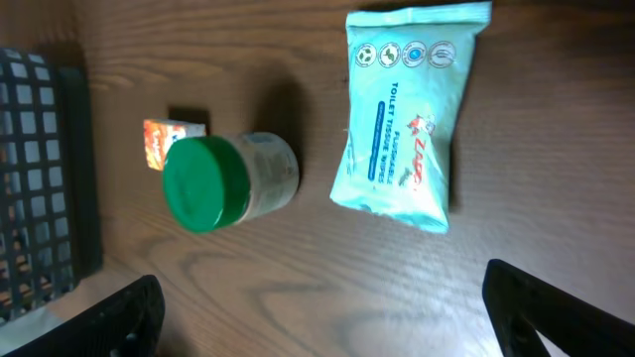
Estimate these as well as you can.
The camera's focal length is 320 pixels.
Question: Along the gripper's pointing direction, would the pack located at (411, 120) lie beyond a 7cm advance? Reply YES or NO.
Answer: YES

Question: How should I move, left or right, to get my gripper in line with the pack located at (411, 120)?
Answer: right

